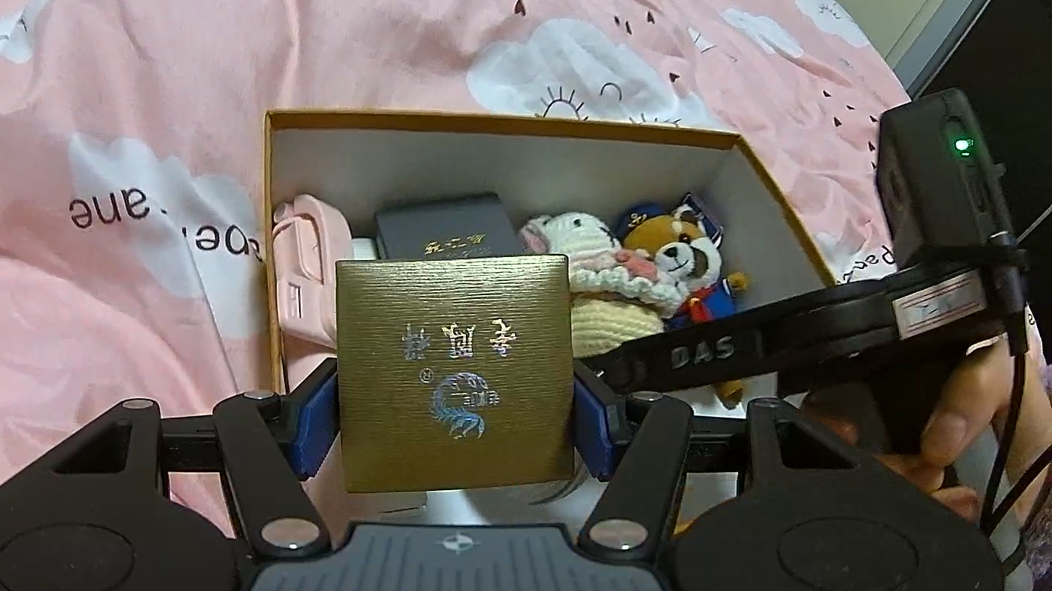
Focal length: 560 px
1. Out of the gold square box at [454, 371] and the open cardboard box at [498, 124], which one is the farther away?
The open cardboard box
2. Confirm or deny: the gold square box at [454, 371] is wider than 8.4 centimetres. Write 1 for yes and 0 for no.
0
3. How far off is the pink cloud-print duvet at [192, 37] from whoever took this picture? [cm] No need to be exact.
30 centimetres
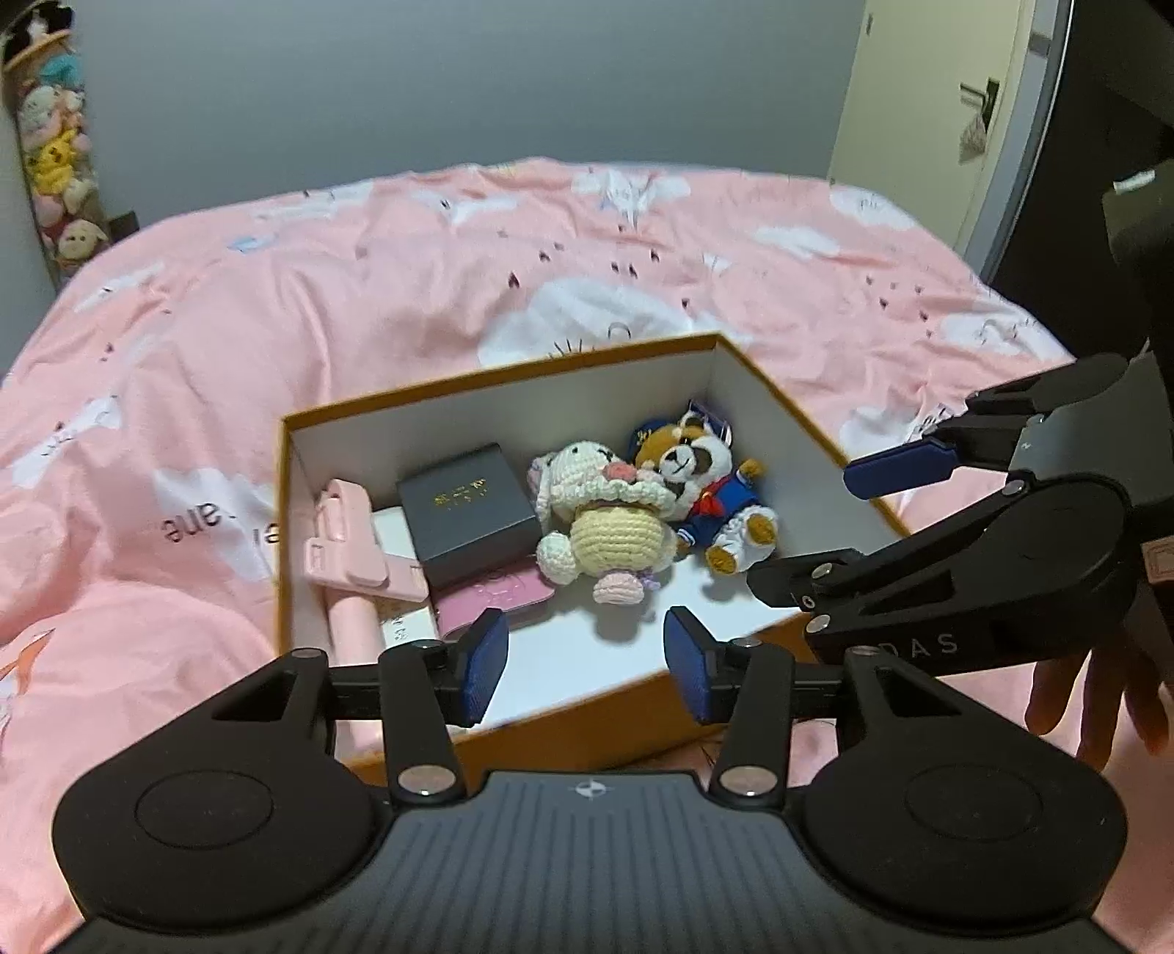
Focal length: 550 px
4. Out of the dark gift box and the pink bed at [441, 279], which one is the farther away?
The pink bed
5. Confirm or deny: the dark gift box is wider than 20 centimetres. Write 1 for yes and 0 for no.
0
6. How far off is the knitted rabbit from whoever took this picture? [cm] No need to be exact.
31 centimetres
